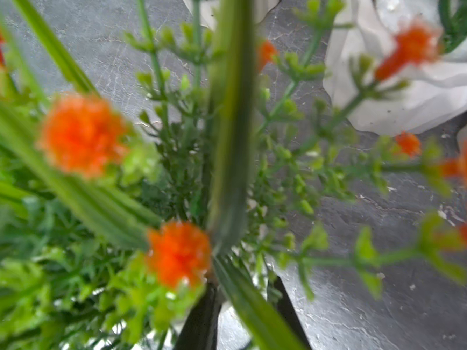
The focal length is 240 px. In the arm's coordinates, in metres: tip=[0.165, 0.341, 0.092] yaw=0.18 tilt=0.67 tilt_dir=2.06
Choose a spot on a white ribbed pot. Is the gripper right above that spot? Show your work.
White ribbed pot: at (449, 87)
Where the gripper would land: (264, 260)
Offset right in the image ≈ 0.088 m
Offset up in the image ≈ 0.082 m
Image right, in the arm's axes = (cos(yaw), sin(yaw)) = (cos(0.18), sin(0.18)) = (0.984, 0.179)
Image up, in the arm's axes = (-sin(yaw), cos(yaw)) = (-0.179, 0.984)
Move = offset right × image right + offset up × image up = 0.088 × (0.984, 0.179) + 0.082 × (-0.179, 0.984) = (0.072, 0.096) m
Goal = tip + move = (0.165, 0.341) + (0.072, 0.096) = (0.237, 0.437) m
Distance to move = √(0.072² + 0.096²) = 0.120 m
Lined up (within 0.02 m)? 0.120 ≥ 0.02, so no
